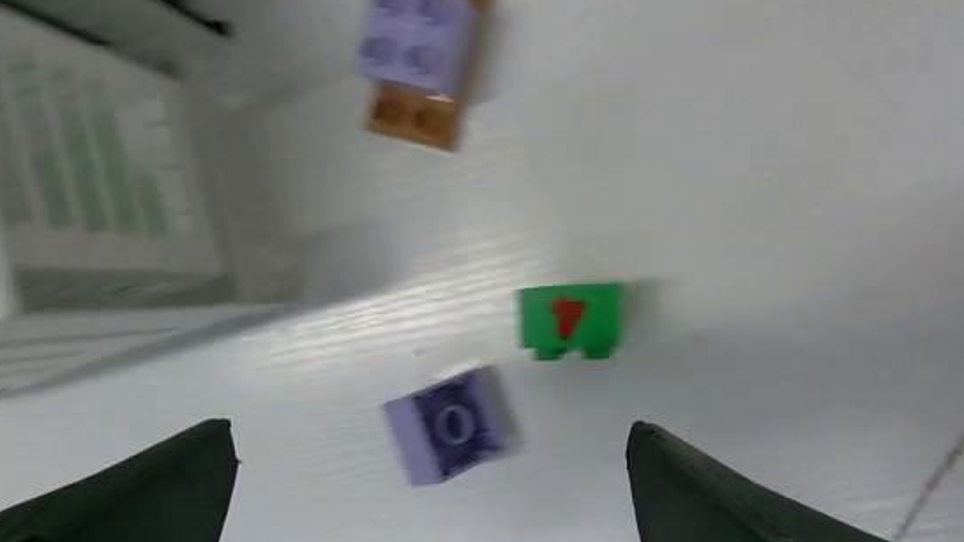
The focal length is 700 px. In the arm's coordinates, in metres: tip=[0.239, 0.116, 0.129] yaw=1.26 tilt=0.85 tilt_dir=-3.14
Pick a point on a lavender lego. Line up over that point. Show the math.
Lavender lego: at (422, 25)
Spot straight below the gripper: (543, 383)
Error right in the image ≈ -0.033 m
Error up in the image ≈ 0.120 m
Image right, in the arm's axes = (cos(yaw), sin(yaw)) = (cos(1.26), sin(1.26)) = (0.306, 0.952)
Image up, in the arm's axes = (-sin(yaw), cos(yaw)) = (-0.952, 0.306)
Move = error right × image right + error up × image up = -0.033 × (0.306, 0.952) + 0.120 × (-0.952, 0.306) = (-0.124, 0.005) m
Target = tip + move = (0.239, 0.116) + (-0.124, 0.005) = (0.115, 0.121) m
Distance to move = √((-0.124)² + 0.005²) = 0.124 m
Lined up to begin with (within 0.02 m)? 0.124 ≥ 0.02, so no
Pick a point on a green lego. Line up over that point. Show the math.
Green lego: at (567, 316)
Spot straight below the gripper: (543, 383)
Error right in the image ≈ 0.014 m
Error up in the image ≈ 0.025 m
Image right, in the arm's axes = (cos(yaw), sin(yaw)) = (cos(1.26), sin(1.26)) = (0.306, 0.952)
Image up, in the arm's axes = (-sin(yaw), cos(yaw)) = (-0.952, 0.306)
Move = error right × image right + error up × image up = 0.014 × (0.306, 0.952) + 0.025 × (-0.952, 0.306) = (-0.020, 0.021) m
Target = tip + move = (0.239, 0.116) + (-0.020, 0.021) = (0.219, 0.137) m
Distance to move = √((-0.020)² + 0.021²) = 0.029 m
Lined up to begin with (within 0.02 m)? 0.029 ≥ 0.02, so no
